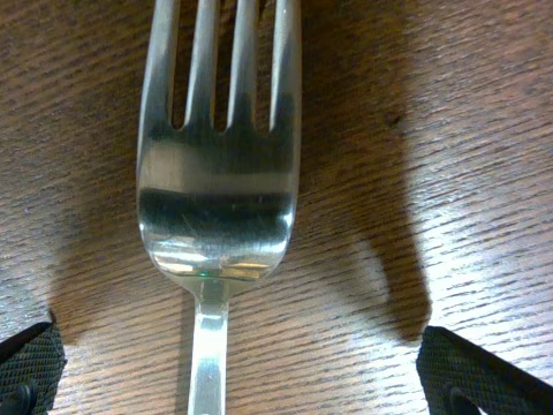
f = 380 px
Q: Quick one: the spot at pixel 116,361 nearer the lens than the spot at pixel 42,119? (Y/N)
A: N
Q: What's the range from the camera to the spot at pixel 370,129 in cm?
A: 7.4 centimeters
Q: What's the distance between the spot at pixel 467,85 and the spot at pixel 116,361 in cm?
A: 10.4 centimeters
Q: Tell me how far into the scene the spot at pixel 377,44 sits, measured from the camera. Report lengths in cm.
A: 6.7 centimeters
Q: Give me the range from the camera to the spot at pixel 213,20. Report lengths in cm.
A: 6.1 centimeters
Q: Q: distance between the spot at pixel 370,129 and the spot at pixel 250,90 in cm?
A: 2.5 centimeters
